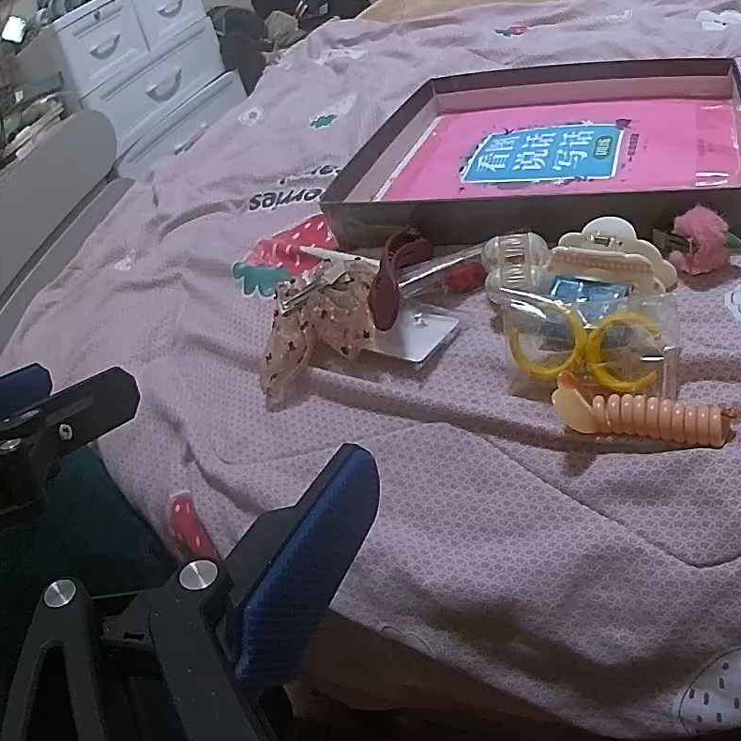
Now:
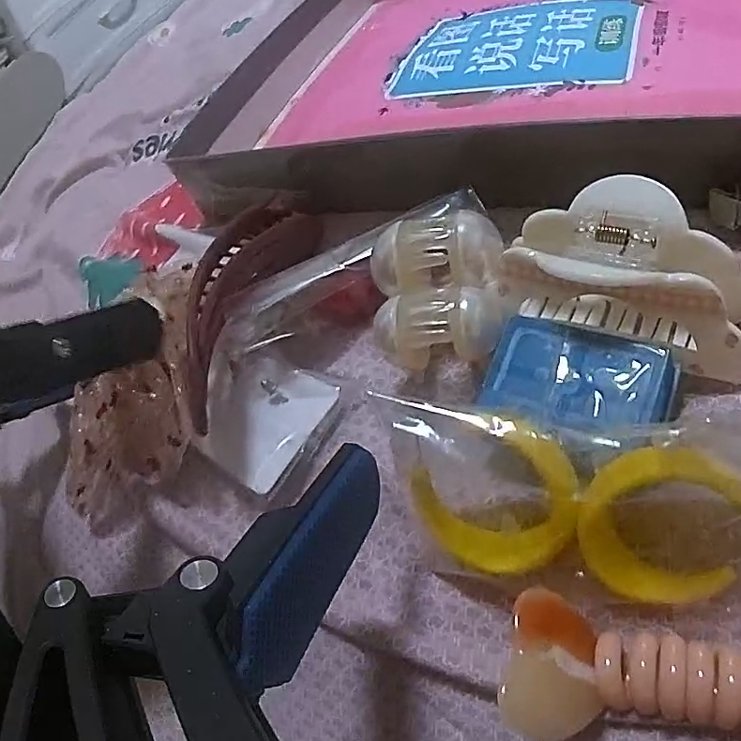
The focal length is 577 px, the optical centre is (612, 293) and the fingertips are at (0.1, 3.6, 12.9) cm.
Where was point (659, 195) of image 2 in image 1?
[624, 225]
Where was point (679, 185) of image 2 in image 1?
[635, 222]
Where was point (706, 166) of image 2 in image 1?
[651, 217]
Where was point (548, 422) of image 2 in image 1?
[575, 304]
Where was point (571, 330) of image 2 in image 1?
[583, 280]
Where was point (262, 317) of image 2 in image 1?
[414, 283]
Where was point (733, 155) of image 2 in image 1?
[664, 210]
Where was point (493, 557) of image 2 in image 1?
[546, 368]
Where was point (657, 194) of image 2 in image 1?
[623, 225]
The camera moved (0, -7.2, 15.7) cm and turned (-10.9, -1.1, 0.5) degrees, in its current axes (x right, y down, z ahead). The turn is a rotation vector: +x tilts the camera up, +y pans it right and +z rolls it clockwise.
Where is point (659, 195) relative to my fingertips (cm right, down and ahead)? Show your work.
In image 1: (624, 225)
Lens distortion: small
Without the rotation = (624, 225) rotated by (10.9, 1.1, -0.5) degrees = (635, 109)
Shift in y = 109 - 195 = -86 px
Pixels from centre = 109 - 293 = -184 px
Depth = (focal length * move down - pixels from centre * move ahead) / shift = (577 * (-7.2) - (-184) * 15.7) / (-86) = (-4154.4 - (-2888.8)) / (-86) = -1265.6 / (-86) = 14.7 cm
Right of the camera = (x - centre x) * depth / focal length = (659 - 612) * 14.7 / 577 = 1.2 cm
Down from the camera = (y - centre y) * depth / focal length = (195 - 293) * 14.7 / 577 = -2.5 cm
Offset = (right, down, depth) - fingertips = (1.2, -2.5, 14.7) - (0.1, 3.6, 12.9) = (1.1, -6.1, 1.8) cm
Is that point where the fingertips would close? no
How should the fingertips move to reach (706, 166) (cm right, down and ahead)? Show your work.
In image 1: (651, 217)
Lens distortion: small
Without the rotation = (651, 217) rotated by (10.9, 1.1, -0.5) degrees = (663, 100)
Shift in y = 100 - 166 = -66 px
Pixels from centre = 100 - 293 = -193 px
Depth = (focal length * move down - pixels from centre * move ahead) / shift = (577 * (-7.2) - (-193) * 15.7) / (-66) = (-4154.4 - (-3030.1)) / (-66) = -1124.3 / (-66) = 17.0 cm
Right of the camera = (x - centre x) * depth / focal length = (706 - 612) * 17.0 / 577 = 2.8 cm
Down from the camera = (y - centre y) * depth / focal length = (166 - 293) * 17.0 / 577 = -3.7 cm
Offset = (right, down, depth) - fingertips = (2.8, -3.7, 17.0) - (0.1, 3.6, 12.9) = (2.7, -7.3, 4.1) cm
Is that point where the fingertips would close? no
